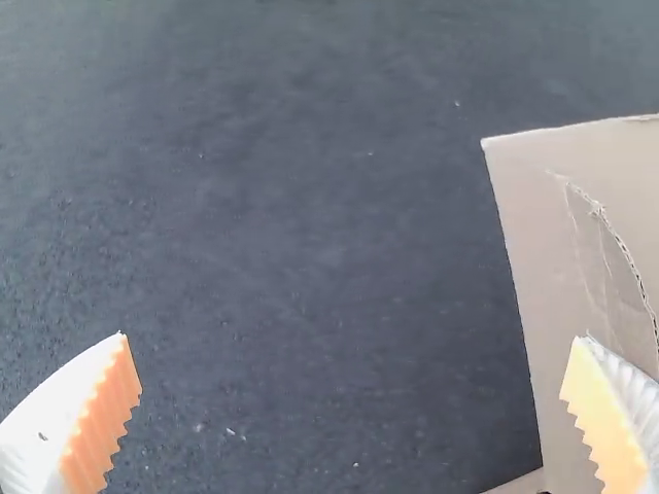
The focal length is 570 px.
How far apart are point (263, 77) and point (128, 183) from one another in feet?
0.380

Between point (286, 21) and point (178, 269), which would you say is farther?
point (286, 21)

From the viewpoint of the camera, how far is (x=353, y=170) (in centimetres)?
33.5

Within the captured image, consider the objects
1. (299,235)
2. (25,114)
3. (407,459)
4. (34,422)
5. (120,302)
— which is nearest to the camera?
(34,422)

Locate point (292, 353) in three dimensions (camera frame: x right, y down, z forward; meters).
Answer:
(-0.032, 0.049, 0.285)

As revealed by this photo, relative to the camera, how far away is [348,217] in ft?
1.053

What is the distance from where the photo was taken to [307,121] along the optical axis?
0.348 metres

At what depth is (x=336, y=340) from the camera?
0.290 metres

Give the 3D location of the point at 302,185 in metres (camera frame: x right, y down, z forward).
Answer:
(-0.031, -0.041, 0.328)

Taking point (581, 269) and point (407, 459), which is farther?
point (407, 459)

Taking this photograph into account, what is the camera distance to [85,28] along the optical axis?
1.244 ft

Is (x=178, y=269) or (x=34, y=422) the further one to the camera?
(x=178, y=269)

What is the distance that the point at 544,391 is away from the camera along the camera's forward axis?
173 mm

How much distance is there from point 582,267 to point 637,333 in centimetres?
2.8

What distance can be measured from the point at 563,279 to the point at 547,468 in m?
0.070

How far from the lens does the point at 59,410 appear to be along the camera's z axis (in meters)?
0.096

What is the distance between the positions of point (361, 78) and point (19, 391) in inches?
11.71

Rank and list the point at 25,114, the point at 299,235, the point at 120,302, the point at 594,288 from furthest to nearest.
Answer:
the point at 25,114, the point at 299,235, the point at 120,302, the point at 594,288

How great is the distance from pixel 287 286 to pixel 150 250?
8.1cm

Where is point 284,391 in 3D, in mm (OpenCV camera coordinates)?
(-35, 67, 276)

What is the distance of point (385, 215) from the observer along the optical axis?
0.323 metres

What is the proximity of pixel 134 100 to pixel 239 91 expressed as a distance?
2.93 inches

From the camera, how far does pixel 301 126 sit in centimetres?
34.6
